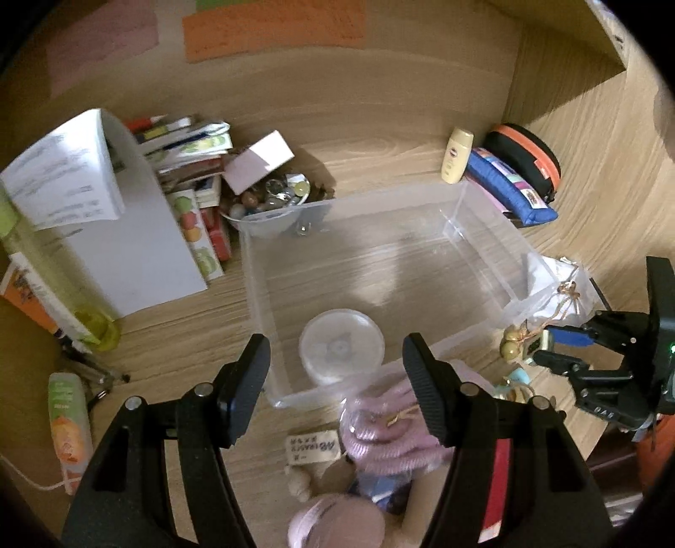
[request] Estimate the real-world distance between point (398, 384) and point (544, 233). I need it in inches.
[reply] Close to 15.4 in.
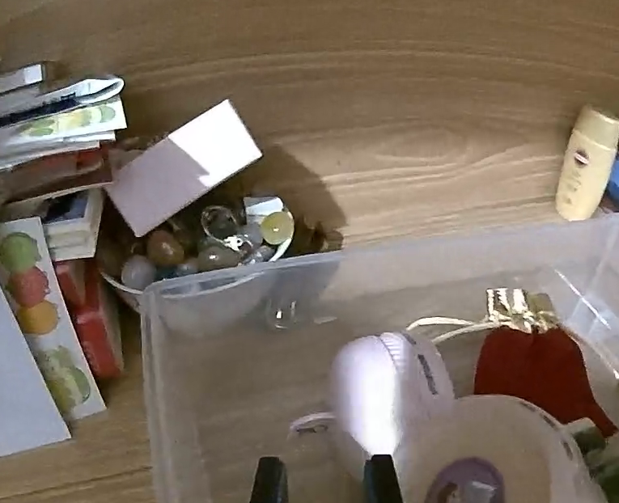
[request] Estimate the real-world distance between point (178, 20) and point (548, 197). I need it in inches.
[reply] Close to 13.5 in.
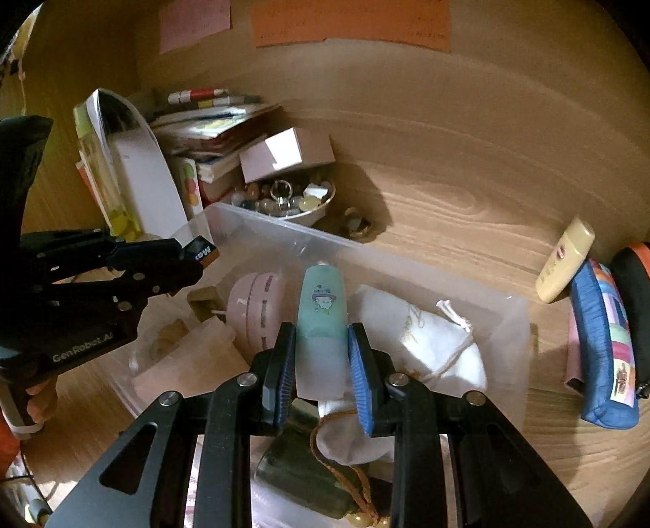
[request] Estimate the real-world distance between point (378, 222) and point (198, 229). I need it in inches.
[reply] Close to 7.9 in.
